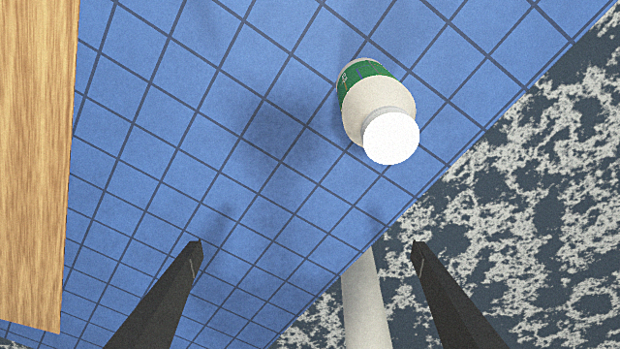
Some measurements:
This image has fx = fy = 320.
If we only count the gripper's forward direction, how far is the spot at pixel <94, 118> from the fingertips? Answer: 171 mm.
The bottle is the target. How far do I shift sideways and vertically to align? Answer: 38 mm to the right, 61 mm up.
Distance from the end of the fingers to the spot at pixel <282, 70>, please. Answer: 177 mm.
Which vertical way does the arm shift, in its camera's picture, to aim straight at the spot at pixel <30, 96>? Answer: Up.
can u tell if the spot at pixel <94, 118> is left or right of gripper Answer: Left.
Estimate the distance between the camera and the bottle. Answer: 170 mm.
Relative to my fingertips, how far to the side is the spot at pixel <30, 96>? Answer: 260 mm to the left.
